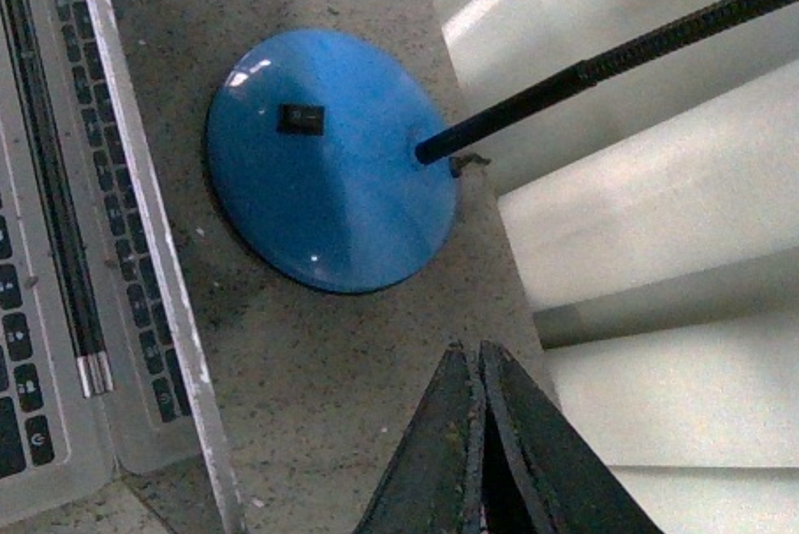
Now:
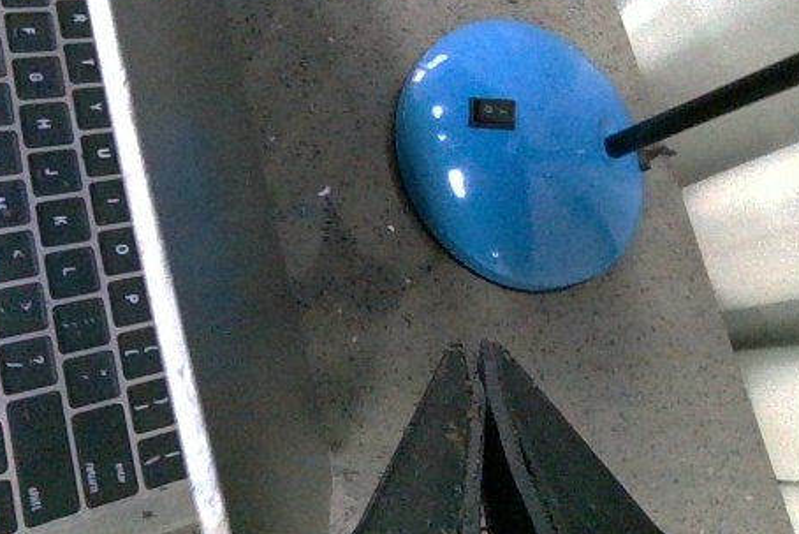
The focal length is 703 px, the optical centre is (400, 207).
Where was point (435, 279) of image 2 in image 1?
[246, 282]
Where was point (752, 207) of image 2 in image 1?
[556, 211]
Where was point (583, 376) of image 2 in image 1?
[397, 375]
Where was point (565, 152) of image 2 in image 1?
[378, 158]
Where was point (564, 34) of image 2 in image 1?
[386, 46]
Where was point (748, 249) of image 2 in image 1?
[554, 251]
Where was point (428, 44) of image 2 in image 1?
[245, 50]
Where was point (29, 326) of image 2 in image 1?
out of view
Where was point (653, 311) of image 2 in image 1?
[468, 311]
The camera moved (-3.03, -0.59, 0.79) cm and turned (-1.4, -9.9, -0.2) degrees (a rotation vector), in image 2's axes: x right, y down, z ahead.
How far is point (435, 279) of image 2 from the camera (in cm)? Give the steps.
In image 1: (246, 282)
Lens distortion: small
Corrected for the turn = (246, 282) rotated by (1.4, 9.9, 0.2) degrees = (370, 263)
Disparity in x = 370 − 435 = -65 px
Pixels from centre = 370 − 400 = -30 px
Depth = (focal length × move right − pixels from centre × move ahead) / disparity = (703 × (-3.03) − (-30) × 0.79) / (-65) = (-2130.09 − (-23.7)) / (-65) = -2106.39 / (-65) = 32.4 cm
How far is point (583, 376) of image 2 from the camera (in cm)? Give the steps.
In image 1: (397, 375)
Lens distortion: small
Corrected for the turn = (397, 375) rotated by (1.4, 9.9, 0.2) degrees = (519, 359)
Disparity in x = 519 − 583 = -64 px
Pixels from centre = 519 − 400 = 119 px
Depth = (focal length × move right − pixels from centre × move ahead) / disparity = (703 × (-3.03) − 119 × 0.79) / (-64) = (-2130.09 − 94.01) / (-64) = -2224.1 / (-64) = 34.8 cm
